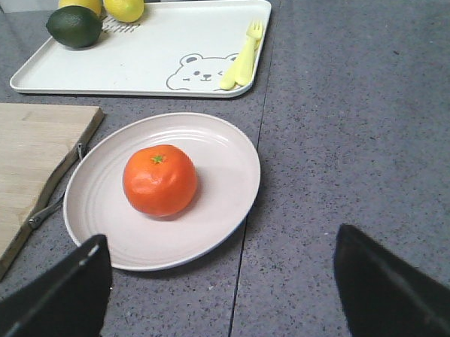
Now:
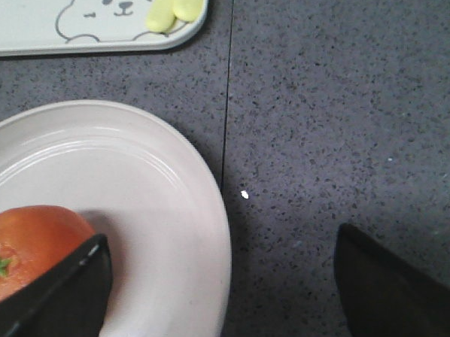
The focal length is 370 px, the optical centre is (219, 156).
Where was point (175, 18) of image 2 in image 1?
[235, 83]
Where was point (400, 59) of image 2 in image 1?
[357, 110]
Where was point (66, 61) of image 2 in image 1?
[171, 100]
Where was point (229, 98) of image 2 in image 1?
[262, 122]
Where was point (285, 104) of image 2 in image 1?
[293, 127]
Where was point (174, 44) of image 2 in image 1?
[234, 95]
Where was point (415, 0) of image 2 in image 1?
[369, 84]
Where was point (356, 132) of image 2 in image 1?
[329, 141]
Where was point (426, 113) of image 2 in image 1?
[367, 135]
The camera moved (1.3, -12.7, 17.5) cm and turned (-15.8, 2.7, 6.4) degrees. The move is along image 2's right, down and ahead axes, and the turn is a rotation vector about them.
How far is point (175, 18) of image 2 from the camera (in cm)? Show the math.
Same point in image 1: (235, 83)
Lens distortion: small
With the camera's turn undone = (235, 83) rotated by (15.8, -2.7, -6.4) degrees = (203, -32)
Parallax in y = -32 - 18 = -50 px
Pixels from centre = -32 - 156 = -188 px
Depth = (focal length * move down - pixels from centre * move ahead) / parallax = (370 * (-12.7) - (-188) * 17.5) / (-50) = (-4699 - (-3290)) / (-50) = -1409 / (-50) = 28.2 cm
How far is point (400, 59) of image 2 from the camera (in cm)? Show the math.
Same point in image 1: (357, 110)
Lens distortion: small
With the camera's turn undone = (357, 110) rotated by (15.8, -2.7, -6.4) degrees = (336, -14)
Parallax in y = -14 - 59 = -73 px
Pixels from centre = -14 - 156 = -170 px
Depth = (focal length * move down - pixels from centre * move ahead) / parallax = (370 * (-12.7) - (-170) * 17.5) / (-73) = (-4699 - (-2975)) / (-73) = -1724 / (-73) = 23.6 cm
